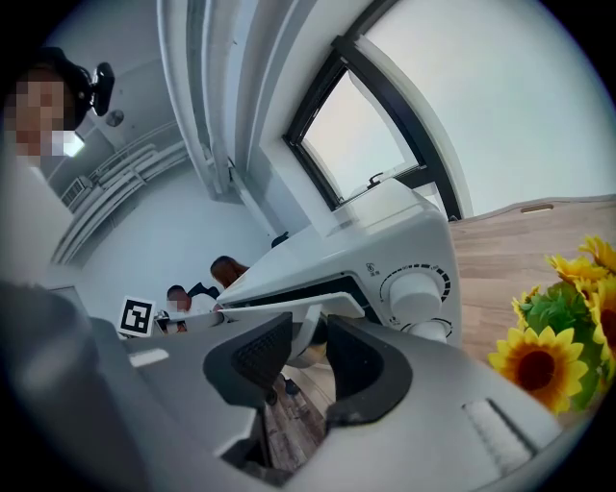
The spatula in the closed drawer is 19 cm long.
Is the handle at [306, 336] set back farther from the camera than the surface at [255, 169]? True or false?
False

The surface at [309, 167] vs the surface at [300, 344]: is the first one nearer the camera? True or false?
False

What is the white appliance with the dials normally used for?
Heating or cooking food

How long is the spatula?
19 cm

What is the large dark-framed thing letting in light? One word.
Window

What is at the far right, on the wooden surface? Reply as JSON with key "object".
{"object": "artificial sunflowers"}

